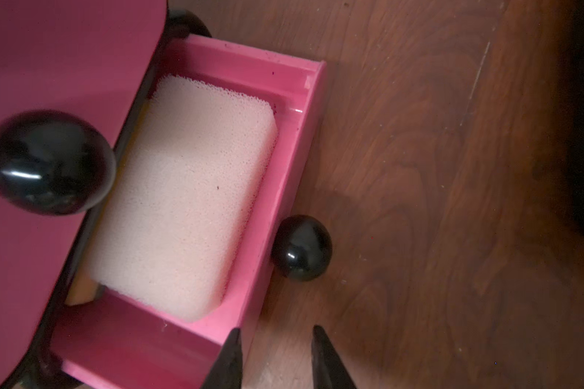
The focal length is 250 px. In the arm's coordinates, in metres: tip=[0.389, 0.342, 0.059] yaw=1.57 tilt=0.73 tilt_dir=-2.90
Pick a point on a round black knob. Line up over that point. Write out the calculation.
Round black knob: at (51, 163)
Spot straight below the gripper: (296, 318)
Offset right in the picture ~ -0.057 m
Offset up in the picture ~ 0.053 m
Picture right, in the arm's axes = (cos(yaw), sin(yaw)) = (cos(1.57), sin(1.57)) = (0.001, 1.000)
Picture up, in the arm's axes = (-sin(yaw), cos(yaw)) = (-1.000, 0.001)
Move = offset right * picture right + offset up * picture up = -0.057 * (0.001, 1.000) + 0.053 * (-1.000, 0.001) = (-0.053, -0.057) m
Goal = tip + move = (0.389, 0.342) + (-0.053, -0.057) = (0.336, 0.285) m
Length of the move = sqrt((-0.053)**2 + (-0.057)**2) = 0.078 m
Lined up before moving (within 0.02 m)? 0.078 >= 0.02, so no
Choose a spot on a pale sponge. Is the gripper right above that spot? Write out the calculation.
Pale sponge: at (161, 250)
Spot straight below the gripper: (296, 318)
Offset right in the picture ~ -0.062 m
Offset up in the picture ~ 0.033 m
Picture right, in the arm's axes = (cos(yaw), sin(yaw)) = (cos(1.57), sin(1.57)) = (0.001, 1.000)
Picture up, in the arm's axes = (-sin(yaw), cos(yaw)) = (-1.000, 0.001)
Move = offset right * picture right + offset up * picture up = -0.062 * (0.001, 1.000) + 0.033 * (-1.000, 0.001) = (-0.033, -0.062) m
Goal = tip + move = (0.389, 0.342) + (-0.033, -0.062) = (0.356, 0.280) m
Length of the move = sqrt((-0.033)**2 + (-0.062)**2) = 0.070 m
Lined up (within 0.02 m)? 0.070 >= 0.02, so no
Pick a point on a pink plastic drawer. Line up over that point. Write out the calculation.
Pink plastic drawer: at (112, 356)
Spot straight below the gripper: (296, 318)
Offset right in the picture ~ -0.084 m
Offset up in the picture ~ -0.013 m
Picture right, in the arm's axes = (cos(yaw), sin(yaw)) = (cos(1.57), sin(1.57)) = (0.001, 1.000)
Picture up, in the arm's axes = (-sin(yaw), cos(yaw)) = (-1.000, 0.001)
Move = offset right * picture right + offset up * picture up = -0.084 * (0.001, 1.000) + (-0.013) * (-1.000, 0.001) = (0.013, -0.084) m
Goal = tip + move = (0.389, 0.342) + (0.013, -0.084) = (0.402, 0.258) m
Length of the move = sqrt(0.013**2 + (-0.084)**2) = 0.085 m
Lined up before moving (within 0.02 m)? 0.085 >= 0.02, so no
